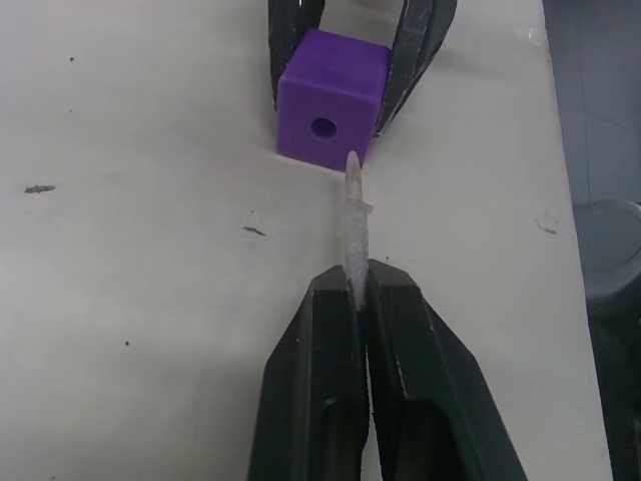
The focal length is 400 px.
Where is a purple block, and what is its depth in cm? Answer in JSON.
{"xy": [333, 80], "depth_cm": 11.0}
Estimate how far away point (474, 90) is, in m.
0.16
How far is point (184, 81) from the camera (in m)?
0.14
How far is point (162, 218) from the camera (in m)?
0.11
